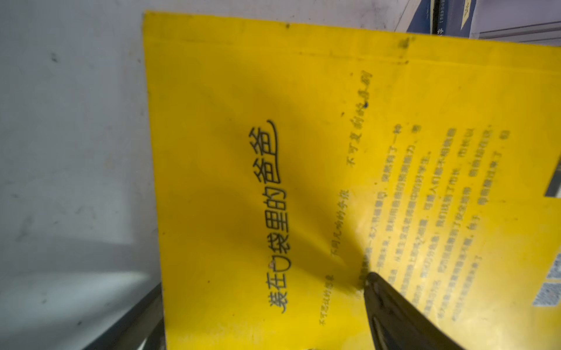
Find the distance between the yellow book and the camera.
78 millimeters.
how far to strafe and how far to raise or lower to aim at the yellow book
31 millimeters right; 59 millimeters up.
